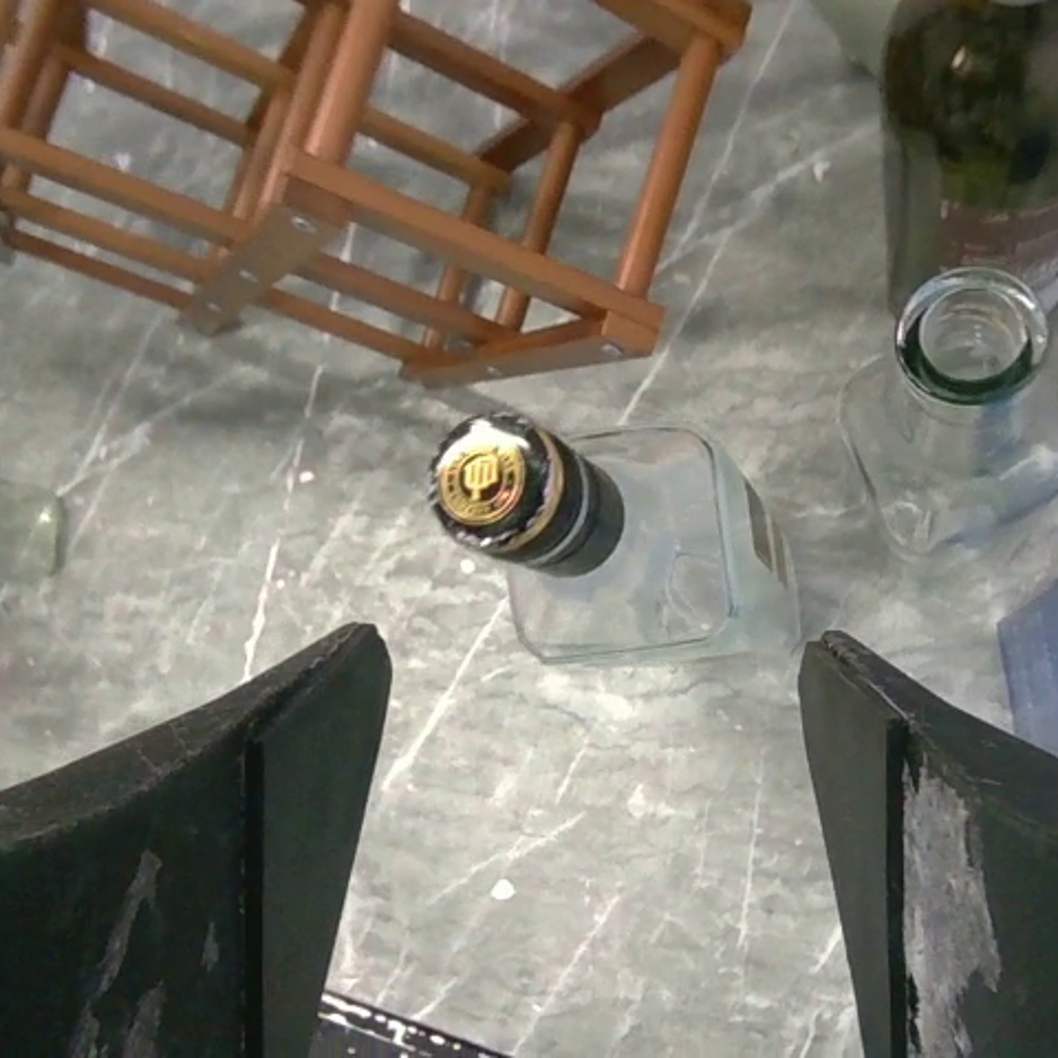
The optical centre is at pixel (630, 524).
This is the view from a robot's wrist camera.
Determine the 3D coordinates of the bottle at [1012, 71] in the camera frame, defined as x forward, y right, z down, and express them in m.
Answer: (0.255, 0.103, -0.122)
